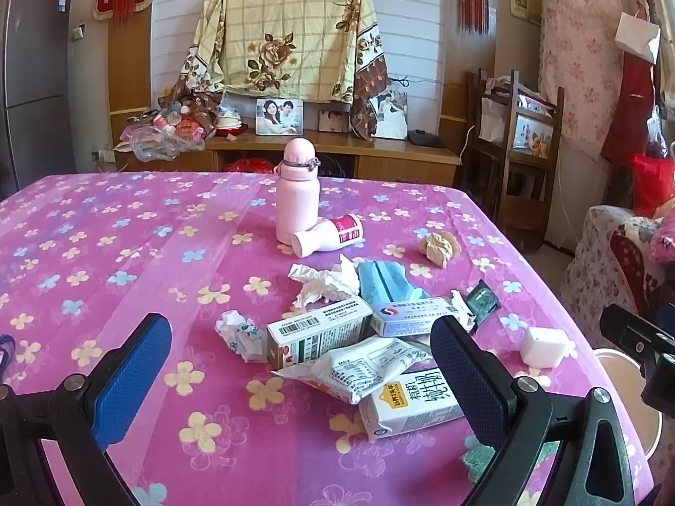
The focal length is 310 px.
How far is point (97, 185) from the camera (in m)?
0.777
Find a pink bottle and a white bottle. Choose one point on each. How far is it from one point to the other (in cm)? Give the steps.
Pink bottle: pixel (298, 185), depth ≈ 46.1 cm
White bottle: pixel (328, 235), depth ≈ 47.2 cm
Difference across the image ≈ 8.8 cm
Depth difference = 47.2 - 46.1 = 1.1 cm
Total distance = sqrt(difference across the image^2 + depth difference^2) = sqrt(8.8^2 + 1.1^2) = 8.9 cm
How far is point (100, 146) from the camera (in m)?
1.800
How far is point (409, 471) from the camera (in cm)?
18.7
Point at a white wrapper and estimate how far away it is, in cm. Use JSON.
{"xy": [348, 373], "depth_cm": 21.9}
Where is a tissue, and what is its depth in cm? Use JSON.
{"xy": [239, 332], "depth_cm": 29.0}
